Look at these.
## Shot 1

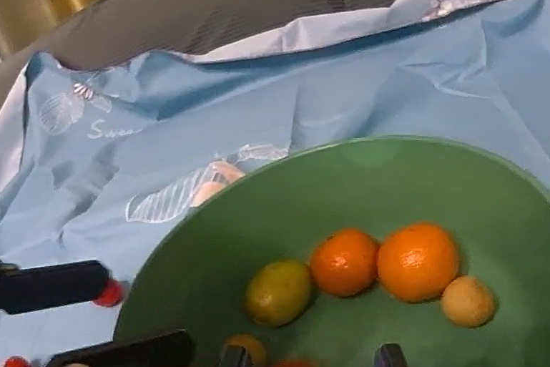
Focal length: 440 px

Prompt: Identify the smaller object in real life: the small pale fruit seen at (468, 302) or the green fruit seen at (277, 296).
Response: small pale fruit

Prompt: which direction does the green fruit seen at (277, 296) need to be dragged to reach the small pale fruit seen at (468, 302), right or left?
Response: right

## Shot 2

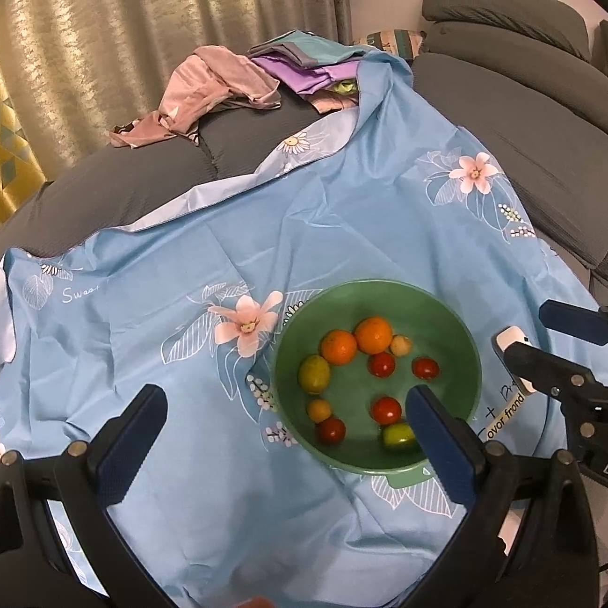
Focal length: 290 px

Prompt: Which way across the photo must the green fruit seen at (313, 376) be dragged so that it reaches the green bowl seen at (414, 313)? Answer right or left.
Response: right

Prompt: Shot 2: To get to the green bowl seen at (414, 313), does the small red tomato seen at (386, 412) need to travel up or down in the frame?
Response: up

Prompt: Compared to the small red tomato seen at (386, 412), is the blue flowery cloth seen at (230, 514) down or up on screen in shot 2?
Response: down

